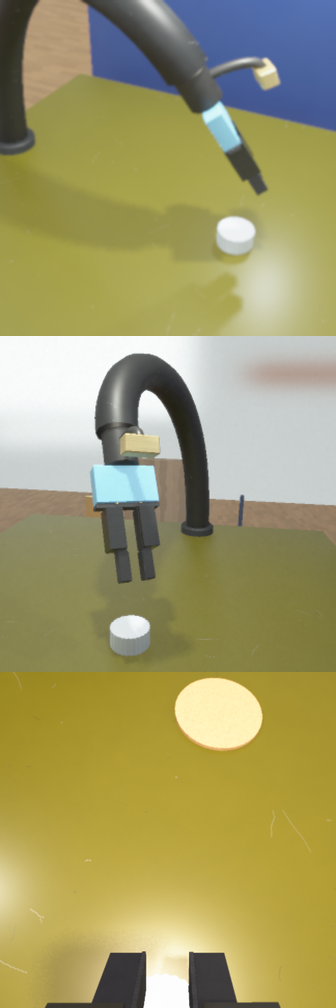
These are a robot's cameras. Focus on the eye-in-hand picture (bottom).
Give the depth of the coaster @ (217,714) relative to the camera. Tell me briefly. It's about 349 millimeters away.
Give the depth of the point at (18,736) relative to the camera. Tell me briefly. It's about 334 millimeters away.
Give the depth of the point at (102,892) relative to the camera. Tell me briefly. It's about 283 millimeters away.
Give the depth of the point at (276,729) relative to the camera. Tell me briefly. It's about 351 millimeters away.
